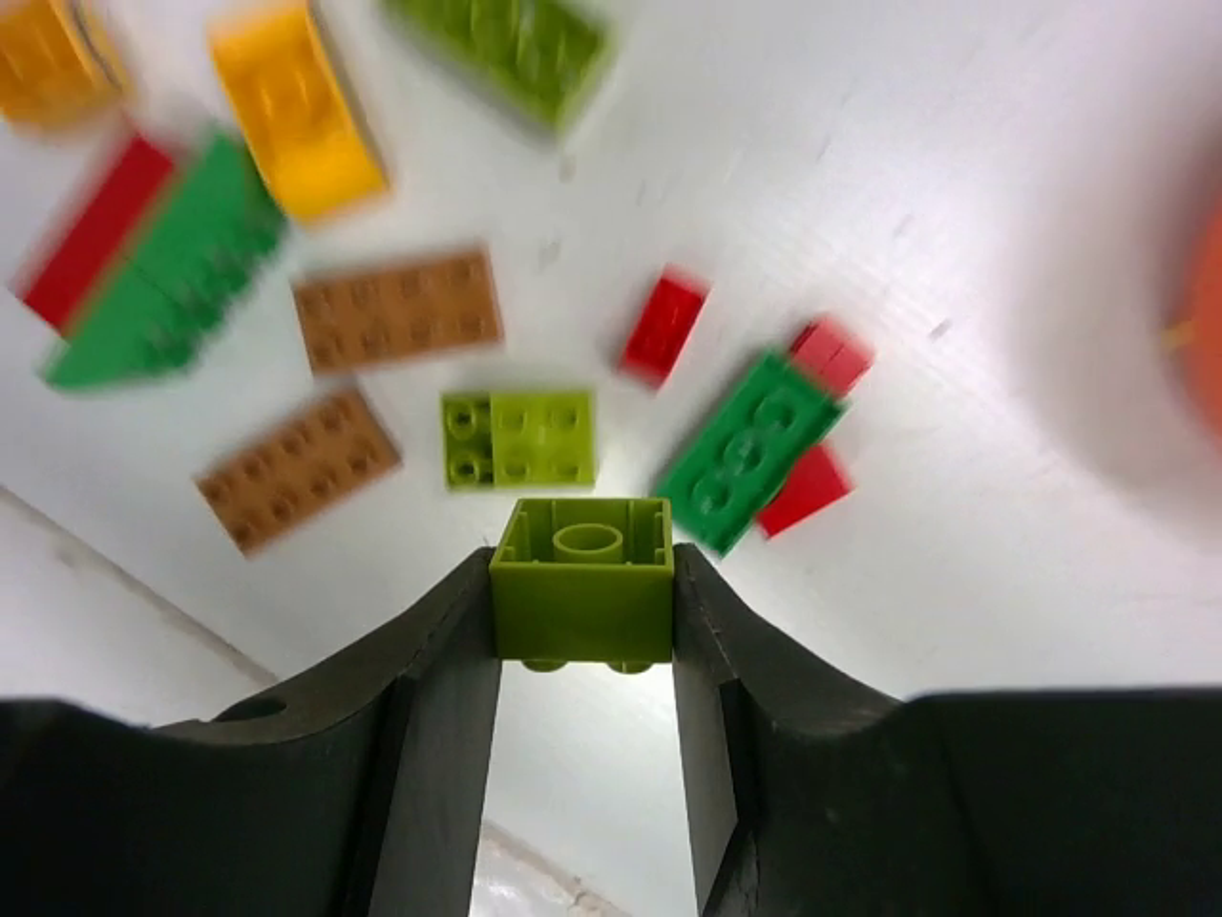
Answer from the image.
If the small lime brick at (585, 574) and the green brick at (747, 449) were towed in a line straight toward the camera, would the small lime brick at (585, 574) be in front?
Yes.
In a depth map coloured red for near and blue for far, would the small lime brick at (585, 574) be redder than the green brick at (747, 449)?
Yes.
